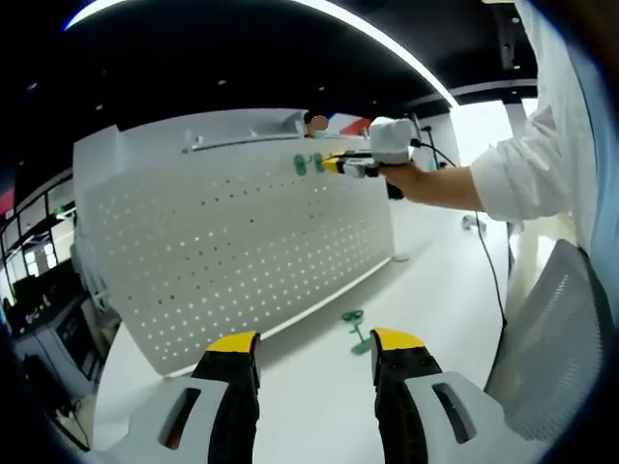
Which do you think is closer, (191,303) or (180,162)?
(180,162)

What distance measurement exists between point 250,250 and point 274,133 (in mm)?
3094

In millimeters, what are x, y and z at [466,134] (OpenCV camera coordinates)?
(3801, -2510, 3546)

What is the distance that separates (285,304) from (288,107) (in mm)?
3539

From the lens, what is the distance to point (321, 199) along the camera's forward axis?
17.60 inches

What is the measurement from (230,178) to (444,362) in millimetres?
453

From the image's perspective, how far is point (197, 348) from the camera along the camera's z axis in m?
0.297

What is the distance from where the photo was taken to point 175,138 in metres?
2.080

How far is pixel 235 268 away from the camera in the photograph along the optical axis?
34.3cm

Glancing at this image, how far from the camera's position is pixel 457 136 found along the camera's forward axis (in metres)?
3.724

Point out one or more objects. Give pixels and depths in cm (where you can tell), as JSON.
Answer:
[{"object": "grey mesh chair", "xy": [553, 348]}, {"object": "white perforated mounting plate", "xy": [242, 242], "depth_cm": 34.9}, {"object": "loose green hook", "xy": [357, 329], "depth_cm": 35.2}, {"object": "black cable", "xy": [491, 266]}, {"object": "white table", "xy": [320, 406], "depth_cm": 20.3}]

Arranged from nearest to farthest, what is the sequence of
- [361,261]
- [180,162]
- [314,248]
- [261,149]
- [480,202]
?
[480,202] < [180,162] < [261,149] < [314,248] < [361,261]

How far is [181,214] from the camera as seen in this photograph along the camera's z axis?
11.10 inches

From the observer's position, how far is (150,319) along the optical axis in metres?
0.247

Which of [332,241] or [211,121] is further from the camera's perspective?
[211,121]

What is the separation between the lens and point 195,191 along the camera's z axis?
0.294 m

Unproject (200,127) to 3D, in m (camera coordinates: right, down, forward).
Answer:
(-1.563, -1.525, 2.263)

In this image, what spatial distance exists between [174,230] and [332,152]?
37.5 centimetres
